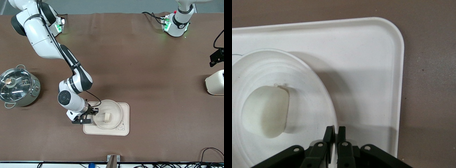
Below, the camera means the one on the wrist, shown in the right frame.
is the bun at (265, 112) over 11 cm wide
no

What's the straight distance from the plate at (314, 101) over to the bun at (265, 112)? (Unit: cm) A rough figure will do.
6

